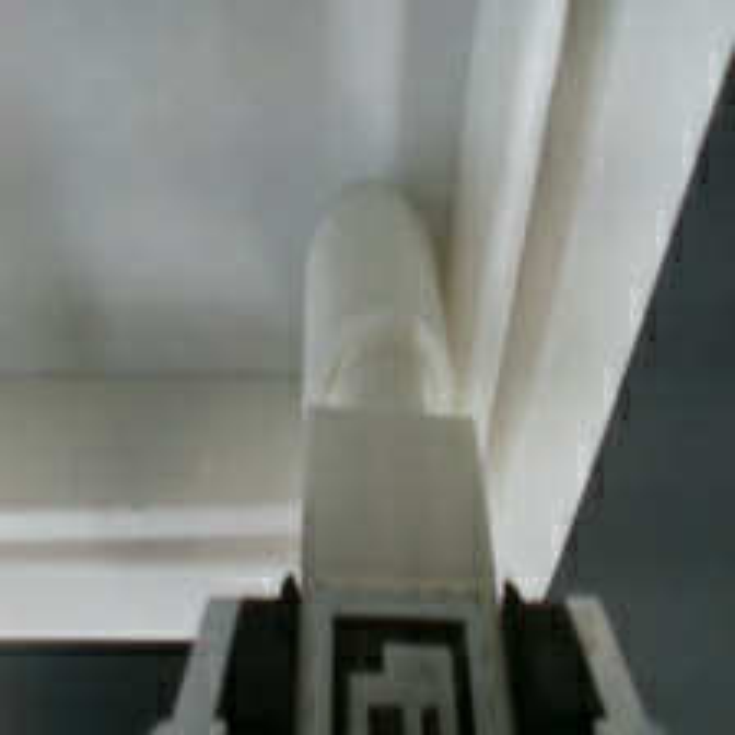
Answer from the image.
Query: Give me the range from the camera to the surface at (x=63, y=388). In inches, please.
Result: 5.5 in
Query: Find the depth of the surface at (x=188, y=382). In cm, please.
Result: 14.4 cm
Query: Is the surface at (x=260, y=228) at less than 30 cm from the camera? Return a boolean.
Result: True
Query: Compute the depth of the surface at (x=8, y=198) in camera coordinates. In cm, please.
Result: 12.0 cm
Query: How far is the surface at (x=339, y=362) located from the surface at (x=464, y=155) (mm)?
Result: 44 mm
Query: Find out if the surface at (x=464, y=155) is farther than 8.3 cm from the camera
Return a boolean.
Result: True
